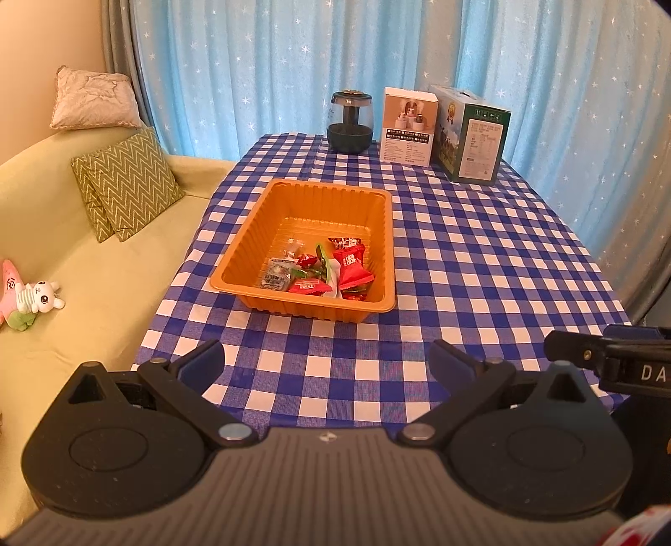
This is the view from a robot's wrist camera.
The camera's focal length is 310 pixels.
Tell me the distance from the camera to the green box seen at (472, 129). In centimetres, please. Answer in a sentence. The depth is 61.7 centimetres.
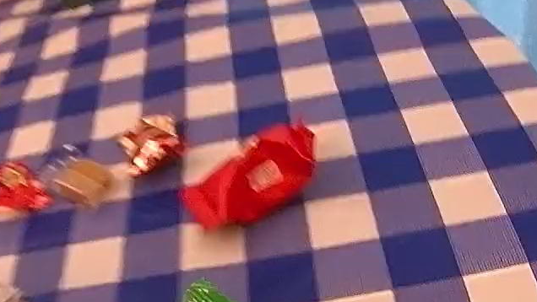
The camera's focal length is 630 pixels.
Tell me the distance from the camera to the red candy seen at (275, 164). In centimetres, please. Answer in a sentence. The depth is 26.7 centimetres.
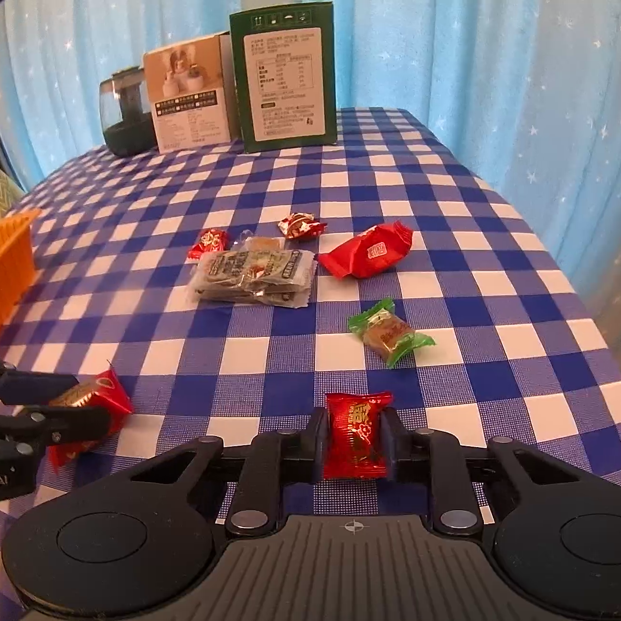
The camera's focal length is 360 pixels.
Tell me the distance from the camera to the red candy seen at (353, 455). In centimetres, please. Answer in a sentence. The depth is 13.0 centimetres.
